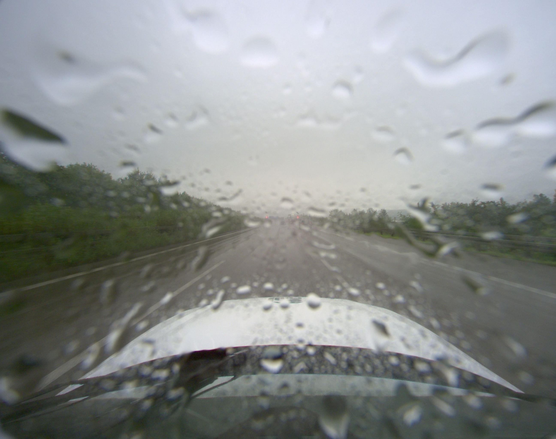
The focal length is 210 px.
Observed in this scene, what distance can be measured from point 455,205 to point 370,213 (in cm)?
3647

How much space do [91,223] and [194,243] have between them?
21.6 feet

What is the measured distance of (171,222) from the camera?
13.2 metres

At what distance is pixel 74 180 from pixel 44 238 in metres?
32.5

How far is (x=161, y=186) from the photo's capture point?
47.4 metres

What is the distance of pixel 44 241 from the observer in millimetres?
6439

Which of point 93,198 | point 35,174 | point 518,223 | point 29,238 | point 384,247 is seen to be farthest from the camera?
point 93,198

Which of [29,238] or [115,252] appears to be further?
[115,252]

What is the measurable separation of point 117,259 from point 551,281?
13.4 metres

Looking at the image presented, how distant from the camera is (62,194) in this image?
87.6 feet

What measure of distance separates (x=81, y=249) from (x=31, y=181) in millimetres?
27989

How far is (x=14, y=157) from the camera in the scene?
26118 millimetres

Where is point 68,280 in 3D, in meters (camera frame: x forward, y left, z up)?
(6.60, 6.77, -1.95)

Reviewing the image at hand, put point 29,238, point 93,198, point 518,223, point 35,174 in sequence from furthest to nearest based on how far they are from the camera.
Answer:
point 93,198, point 35,174, point 518,223, point 29,238

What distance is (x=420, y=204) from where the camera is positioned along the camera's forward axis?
27.7 meters

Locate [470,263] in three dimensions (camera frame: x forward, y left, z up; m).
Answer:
(7.27, -6.60, -1.54)

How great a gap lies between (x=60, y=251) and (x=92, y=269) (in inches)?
46.9

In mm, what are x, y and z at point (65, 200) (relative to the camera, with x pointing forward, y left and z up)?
(26957, 28046, 2287)

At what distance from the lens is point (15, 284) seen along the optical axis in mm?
5186

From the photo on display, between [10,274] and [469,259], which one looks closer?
[10,274]

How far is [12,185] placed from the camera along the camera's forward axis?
2125 cm

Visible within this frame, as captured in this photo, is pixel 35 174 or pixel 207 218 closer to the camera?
pixel 207 218

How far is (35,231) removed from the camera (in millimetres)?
6027
